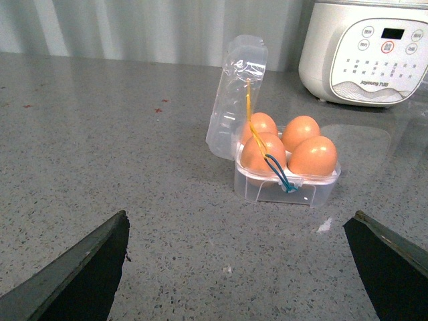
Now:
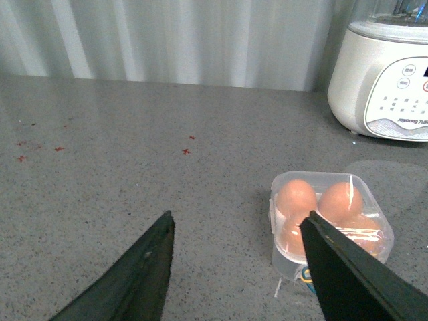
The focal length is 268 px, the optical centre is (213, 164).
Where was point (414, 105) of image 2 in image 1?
[375, 67]
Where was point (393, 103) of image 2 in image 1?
[355, 66]
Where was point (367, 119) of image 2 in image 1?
[332, 82]
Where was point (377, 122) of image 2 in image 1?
[342, 85]
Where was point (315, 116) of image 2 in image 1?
[287, 88]
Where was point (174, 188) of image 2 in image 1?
[143, 136]
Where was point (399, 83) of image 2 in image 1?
[360, 45]
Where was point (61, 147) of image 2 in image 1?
[30, 105]
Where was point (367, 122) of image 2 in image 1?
[332, 85]
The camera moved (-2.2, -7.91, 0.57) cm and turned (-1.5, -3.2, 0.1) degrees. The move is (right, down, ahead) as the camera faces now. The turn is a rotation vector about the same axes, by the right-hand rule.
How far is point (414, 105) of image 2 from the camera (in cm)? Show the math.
In image 1: (375, 67)
Lens distortion: small
With the camera's turn undone = (375, 67) rotated by (1.5, 3.2, -0.1) degrees = (398, 55)
Parallax in y = 55 - 105 = -50 px
Pixels from centre = 55 - 164 = -109 px
Depth = (focal length × move down - pixels from centre × move ahead) / parallax = (268 × (-7.91) - (-109) × 0.57) / (-50) = (-2119.88 - (-62.13)) / (-50) = -2057.75 / (-50) = 41.2 cm
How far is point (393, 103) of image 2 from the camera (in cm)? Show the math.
In image 1: (355, 66)
Lens distortion: small
With the camera's turn undone = (355, 66) rotated by (1.5, 3.2, -0.1) degrees = (376, 54)
Parallax in y = 54 - 103 = -49 px
Pixels from centre = 54 - 164 = -110 px
Depth = (focal length × move down - pixels from centre × move ahead) / parallax = (268 × (-7.91) - (-110) × 0.57) / (-49) = (-2119.88 - (-62.7)) / (-49) = -2057.18 / (-49) = 42.0 cm
